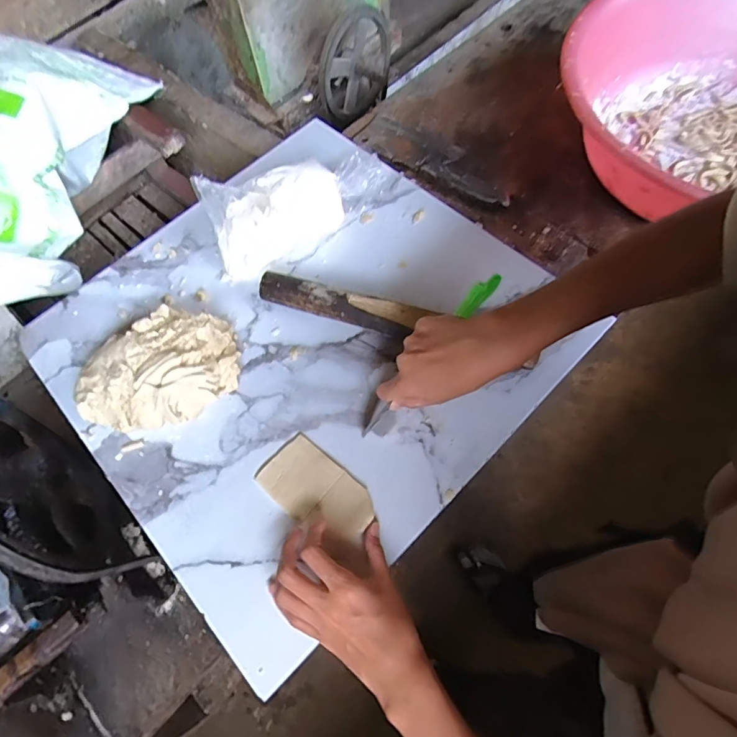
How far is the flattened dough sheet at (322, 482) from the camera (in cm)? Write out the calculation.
Edges: (265, 462), (361, 542)
Actual size ≈ 12.0 cm
Apparent size = √((361 - 265)² + (542 - 462)²) = 125 px
Focal length ≈ 440 px
Depth = focal length · actual size / apparent size = 440 · 12.0 / 125 = 42.2 cm
